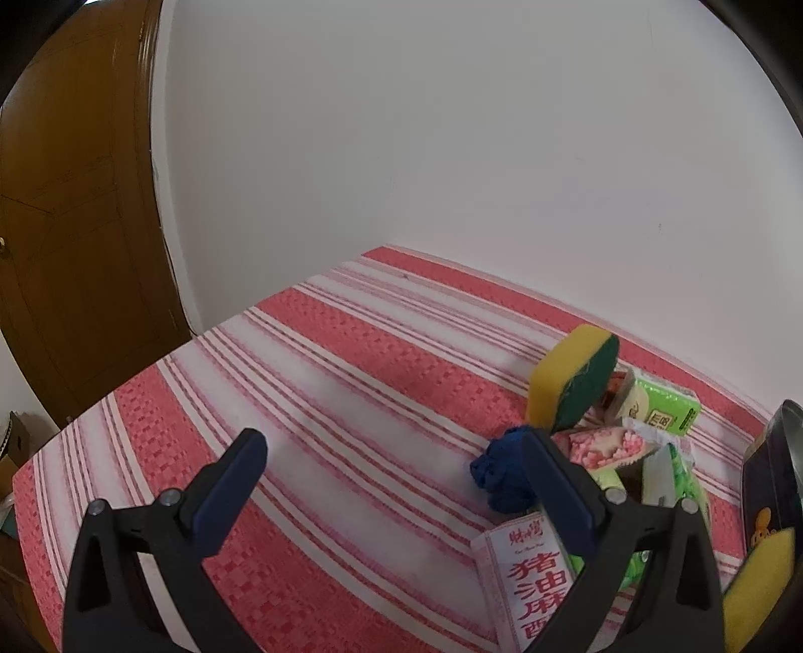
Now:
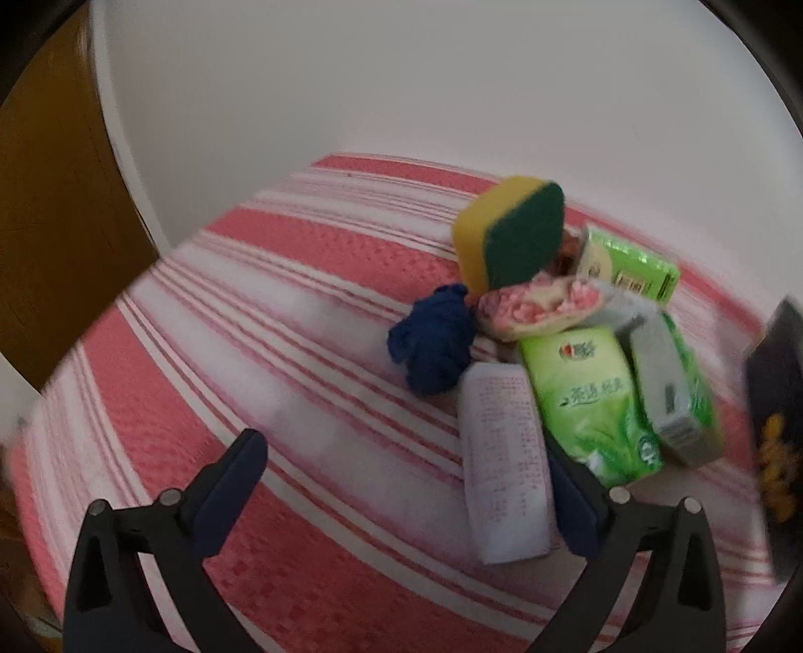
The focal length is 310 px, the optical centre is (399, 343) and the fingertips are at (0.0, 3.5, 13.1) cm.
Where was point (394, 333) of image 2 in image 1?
[475, 466]
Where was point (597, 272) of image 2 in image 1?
[635, 412]
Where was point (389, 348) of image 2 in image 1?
[474, 483]
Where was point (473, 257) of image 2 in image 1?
[546, 404]
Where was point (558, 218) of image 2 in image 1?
[613, 363]
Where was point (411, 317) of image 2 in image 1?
[490, 453]
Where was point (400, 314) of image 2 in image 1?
[473, 445]
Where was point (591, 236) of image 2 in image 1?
[636, 381]
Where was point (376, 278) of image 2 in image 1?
[447, 404]
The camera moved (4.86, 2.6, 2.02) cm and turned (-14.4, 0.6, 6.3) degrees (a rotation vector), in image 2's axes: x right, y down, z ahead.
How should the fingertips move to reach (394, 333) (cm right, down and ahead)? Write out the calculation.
In image 1: (475, 466)
Lens distortion: too large to triangulate
Depth by eye ≈ 14.1 cm
Right of the camera = (x - centre x) * depth / focal length = (394 - 399) * 14.1 / 310 = -0.2 cm
Down from the camera = (y - centre y) * depth / focal length = (333 - 343) * 14.1 / 310 = -0.5 cm
From the fingertips = (right, down, depth) - fingertips = (-0.2, -0.5, 14.1) - (0.0, 3.5, 13.1) = (-0.2, -4.0, 1.0) cm
If I closed now, would that point be between the fingertips? no
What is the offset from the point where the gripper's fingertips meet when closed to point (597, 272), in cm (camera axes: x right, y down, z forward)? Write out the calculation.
In image 1: (635, 412)
Lens distortion: too large to triangulate
Depth by eye ≈ 13.9 cm
Right of the camera ≈ 10.7 cm
Down from the camera ≈ -3.8 cm
From the fingertips = (right, down, depth) - fingertips = (10.7, -3.8, 13.9) - (0.0, 3.5, 13.1) = (10.7, -7.3, 0.8) cm
If I closed now, would that point be between the fingertips? no
